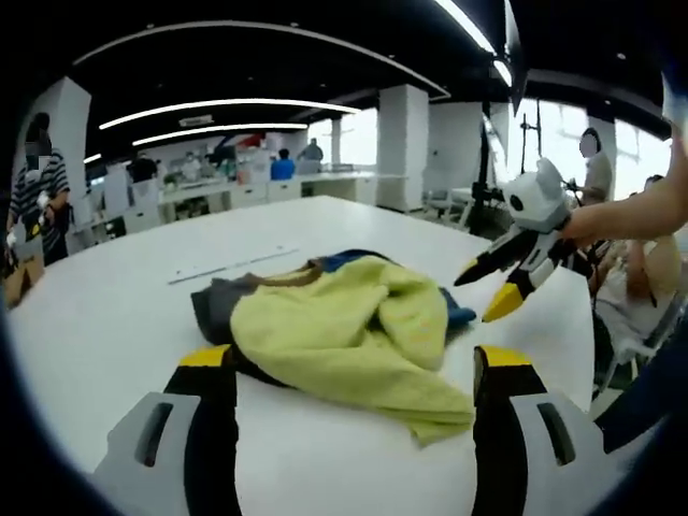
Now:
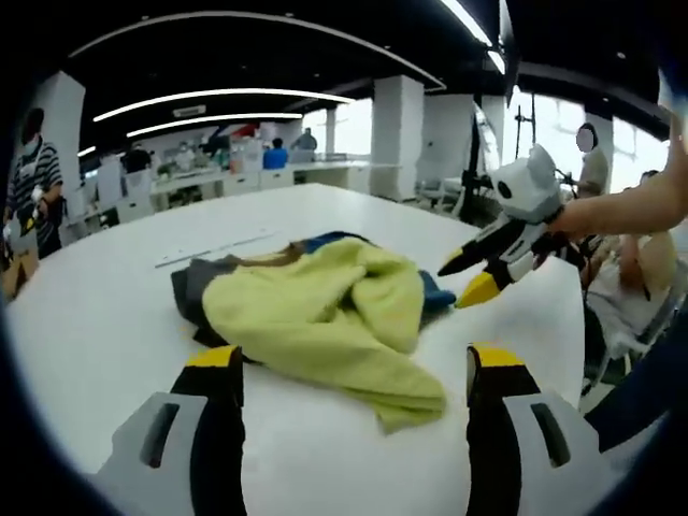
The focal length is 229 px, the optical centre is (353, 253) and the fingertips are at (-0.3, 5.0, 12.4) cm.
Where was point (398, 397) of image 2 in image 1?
[430, 413]
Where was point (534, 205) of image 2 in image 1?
[545, 216]
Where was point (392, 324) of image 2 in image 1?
[420, 344]
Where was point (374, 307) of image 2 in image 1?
[402, 329]
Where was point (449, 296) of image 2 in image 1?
[470, 313]
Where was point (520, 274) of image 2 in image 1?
[540, 282]
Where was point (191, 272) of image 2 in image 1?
[213, 293]
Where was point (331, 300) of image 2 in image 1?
[361, 323]
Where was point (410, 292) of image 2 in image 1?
[434, 313]
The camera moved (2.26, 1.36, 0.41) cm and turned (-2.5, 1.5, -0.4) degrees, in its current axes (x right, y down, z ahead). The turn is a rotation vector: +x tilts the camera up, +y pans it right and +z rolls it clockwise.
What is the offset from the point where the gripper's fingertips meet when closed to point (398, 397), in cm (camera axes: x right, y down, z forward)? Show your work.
Match in image 1: (430, 413)
Lens distortion: too large to triangulate
Estimated depth ≈ 13.8 cm
Right of the camera ≈ 3.2 cm
Down from the camera ≈ 10.3 cm
From the fingertips = (right, down, depth) − fingertips = (3.2, 10.3, 13.8) − (-0.3, 5.0, 12.4) = (3.5, 5.3, 1.4) cm
Between the fingers? no
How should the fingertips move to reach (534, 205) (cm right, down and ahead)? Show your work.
Match in image 1: (545, 216)
Lens distortion: too large to triangulate
Estimated depth ≈ 17.7 cm
Right of the camera ≈ 18.7 cm
Down from the camera ≈ -4.9 cm
From the fingertips = (right, down, depth) − fingertips = (18.7, -4.9, 17.7) − (-0.3, 5.0, 12.4) = (19.0, -9.9, 5.3) cm
Between the fingers? no
